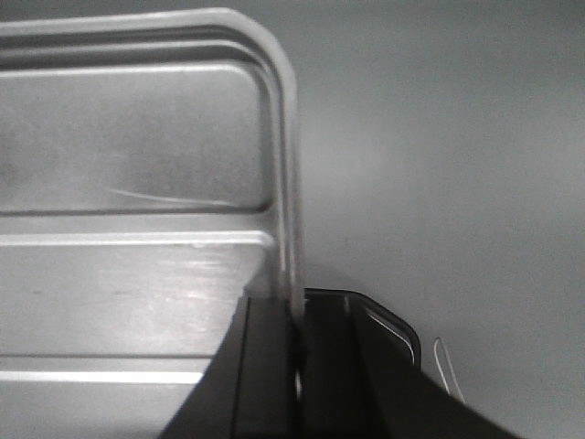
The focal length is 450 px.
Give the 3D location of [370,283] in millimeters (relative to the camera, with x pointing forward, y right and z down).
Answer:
(1044, 183, 181)

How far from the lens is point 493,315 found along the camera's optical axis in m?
1.02

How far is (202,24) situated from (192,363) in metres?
0.11

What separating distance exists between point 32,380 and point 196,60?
122 millimetres

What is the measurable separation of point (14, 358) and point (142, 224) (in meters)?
0.07

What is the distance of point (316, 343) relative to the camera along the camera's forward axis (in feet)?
0.31

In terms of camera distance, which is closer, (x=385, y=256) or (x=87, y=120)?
(x=87, y=120)

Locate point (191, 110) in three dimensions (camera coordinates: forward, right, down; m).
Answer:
(0.125, -0.028, -0.026)

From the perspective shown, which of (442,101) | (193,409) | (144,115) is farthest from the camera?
(442,101)

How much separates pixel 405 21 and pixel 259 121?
90.9 centimetres

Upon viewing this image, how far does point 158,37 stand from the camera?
0.12m

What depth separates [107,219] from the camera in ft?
0.45

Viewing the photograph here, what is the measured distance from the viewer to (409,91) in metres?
0.93

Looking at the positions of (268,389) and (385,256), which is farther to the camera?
(385,256)

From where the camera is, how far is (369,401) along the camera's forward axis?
0.08 m

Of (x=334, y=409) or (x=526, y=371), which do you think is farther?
(x=526, y=371)

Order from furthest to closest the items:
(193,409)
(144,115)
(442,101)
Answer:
(442,101)
(144,115)
(193,409)

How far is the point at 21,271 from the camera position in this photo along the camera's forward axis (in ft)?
0.48

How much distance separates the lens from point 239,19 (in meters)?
0.11

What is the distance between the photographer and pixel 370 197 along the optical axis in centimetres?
102.5

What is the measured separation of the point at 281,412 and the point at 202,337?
0.08m

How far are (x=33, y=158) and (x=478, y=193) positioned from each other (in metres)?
1.00

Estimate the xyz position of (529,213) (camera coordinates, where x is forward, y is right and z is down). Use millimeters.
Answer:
(1006, 527, 20)
